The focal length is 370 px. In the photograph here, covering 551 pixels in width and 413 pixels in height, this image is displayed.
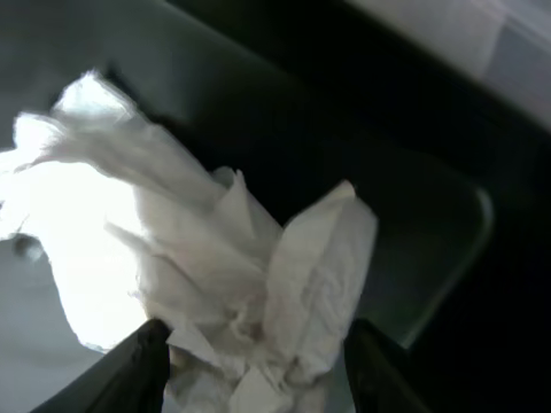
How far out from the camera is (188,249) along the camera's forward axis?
0.10m

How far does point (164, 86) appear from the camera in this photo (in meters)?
0.10

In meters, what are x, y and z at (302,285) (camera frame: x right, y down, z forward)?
(0.006, 0.019, 0.091)

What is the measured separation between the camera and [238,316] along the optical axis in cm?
9.8

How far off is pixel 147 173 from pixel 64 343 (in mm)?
66

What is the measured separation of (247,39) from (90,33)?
0.138 feet

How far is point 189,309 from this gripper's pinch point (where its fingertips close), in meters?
0.02

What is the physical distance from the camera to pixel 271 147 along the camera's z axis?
108 mm

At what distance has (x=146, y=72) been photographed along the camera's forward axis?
100 mm

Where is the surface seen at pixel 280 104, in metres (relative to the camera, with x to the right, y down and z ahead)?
(0.001, -0.028, 0.105)

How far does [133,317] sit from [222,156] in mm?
52

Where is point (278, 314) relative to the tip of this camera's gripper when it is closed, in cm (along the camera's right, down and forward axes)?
(0.7, -0.7, -0.2)

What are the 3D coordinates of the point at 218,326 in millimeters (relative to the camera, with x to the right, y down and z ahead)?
(-15, 31, 96)

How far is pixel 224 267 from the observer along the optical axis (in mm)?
99

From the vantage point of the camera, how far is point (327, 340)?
0.09 metres

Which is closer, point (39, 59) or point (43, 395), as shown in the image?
point (39, 59)

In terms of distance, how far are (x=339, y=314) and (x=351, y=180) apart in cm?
3.9

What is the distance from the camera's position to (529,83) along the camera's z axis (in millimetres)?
110

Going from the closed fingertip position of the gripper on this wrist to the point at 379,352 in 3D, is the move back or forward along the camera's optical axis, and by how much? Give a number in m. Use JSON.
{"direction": "back", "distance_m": 0.020}

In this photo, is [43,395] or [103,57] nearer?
[103,57]

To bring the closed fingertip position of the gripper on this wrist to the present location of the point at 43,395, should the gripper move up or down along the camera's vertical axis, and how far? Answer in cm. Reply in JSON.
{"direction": "down", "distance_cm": 3.1}

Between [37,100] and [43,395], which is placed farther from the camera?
[43,395]

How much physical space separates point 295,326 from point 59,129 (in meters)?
0.08

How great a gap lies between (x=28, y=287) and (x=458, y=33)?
0.15m

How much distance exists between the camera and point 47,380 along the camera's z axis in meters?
0.12
